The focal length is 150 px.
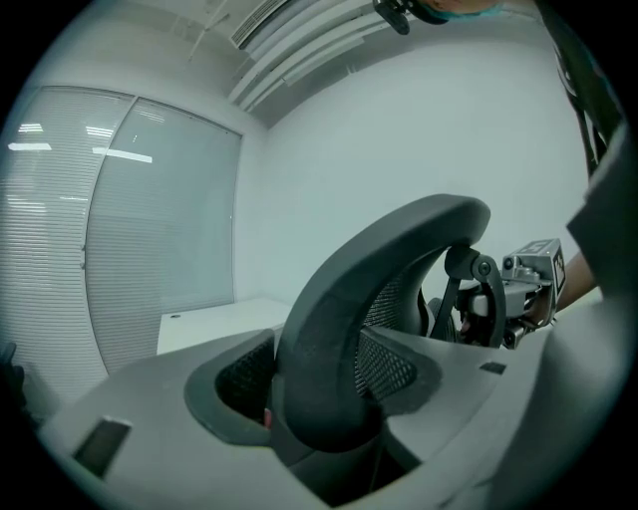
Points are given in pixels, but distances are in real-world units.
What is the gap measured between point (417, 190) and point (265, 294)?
1.34 metres

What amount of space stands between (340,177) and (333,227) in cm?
32.6

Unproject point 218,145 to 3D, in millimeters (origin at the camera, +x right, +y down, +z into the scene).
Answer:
(-884, -967, 1024)

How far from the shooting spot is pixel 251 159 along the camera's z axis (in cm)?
130.8

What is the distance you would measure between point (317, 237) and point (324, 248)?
0.303 feet

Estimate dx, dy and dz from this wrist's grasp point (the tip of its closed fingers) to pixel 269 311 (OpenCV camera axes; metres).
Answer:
(-0.322, 0.320, 0.807)

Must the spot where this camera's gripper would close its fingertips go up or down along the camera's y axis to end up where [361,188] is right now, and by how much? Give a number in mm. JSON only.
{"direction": "up", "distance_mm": 429}

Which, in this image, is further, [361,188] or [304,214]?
[304,214]

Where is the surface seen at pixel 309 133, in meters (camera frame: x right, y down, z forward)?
(-0.070, -1.001, 1.055)

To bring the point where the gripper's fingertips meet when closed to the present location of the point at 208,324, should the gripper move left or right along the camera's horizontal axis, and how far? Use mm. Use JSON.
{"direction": "left", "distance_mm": 591}

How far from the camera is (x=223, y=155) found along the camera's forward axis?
1073 mm

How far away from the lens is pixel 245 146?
4.077 ft

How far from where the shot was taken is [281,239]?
3.861 ft

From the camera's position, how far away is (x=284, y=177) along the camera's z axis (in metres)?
1.19

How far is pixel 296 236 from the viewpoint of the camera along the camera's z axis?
1085 mm

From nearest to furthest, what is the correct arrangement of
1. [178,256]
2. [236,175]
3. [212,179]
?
[178,256], [212,179], [236,175]

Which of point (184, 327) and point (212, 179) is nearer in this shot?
point (184, 327)

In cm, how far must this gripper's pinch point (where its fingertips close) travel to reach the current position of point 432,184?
82.0

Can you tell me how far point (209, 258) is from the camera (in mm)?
1010

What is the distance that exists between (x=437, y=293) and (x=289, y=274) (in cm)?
93.7

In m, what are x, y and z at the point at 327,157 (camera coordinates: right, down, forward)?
(0.066, -0.675, 0.947)

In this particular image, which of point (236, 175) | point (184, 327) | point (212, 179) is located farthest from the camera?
point (236, 175)

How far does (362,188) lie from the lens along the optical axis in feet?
2.63

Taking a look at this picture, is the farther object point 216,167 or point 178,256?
point 216,167

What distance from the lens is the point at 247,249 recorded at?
1277 mm

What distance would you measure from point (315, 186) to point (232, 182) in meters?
0.78

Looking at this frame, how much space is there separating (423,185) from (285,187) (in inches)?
39.02
